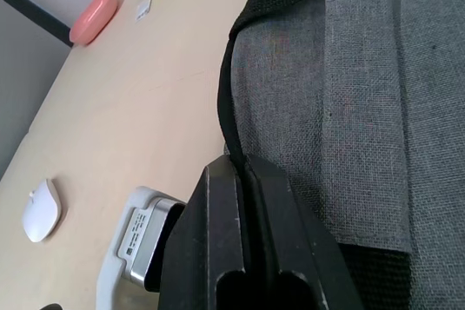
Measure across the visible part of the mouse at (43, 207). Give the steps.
Physical size ~ 7.7 cm
Edges: (32, 240), (52, 184)
Apparent size = sqrt((52 - 32)**2 + (240 - 184)**2) = 59 px
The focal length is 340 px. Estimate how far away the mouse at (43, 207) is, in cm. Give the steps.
Depth = focal length * physical size / apparent size = 340 * 7.7 / 59 = 44.4 cm
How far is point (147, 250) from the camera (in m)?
0.156
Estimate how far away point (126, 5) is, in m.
0.703
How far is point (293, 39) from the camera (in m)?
0.130
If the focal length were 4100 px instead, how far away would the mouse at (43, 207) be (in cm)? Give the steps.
Depth = focal length * physical size / apparent size = 4100 * 7.7 / 59 = 535.1 cm
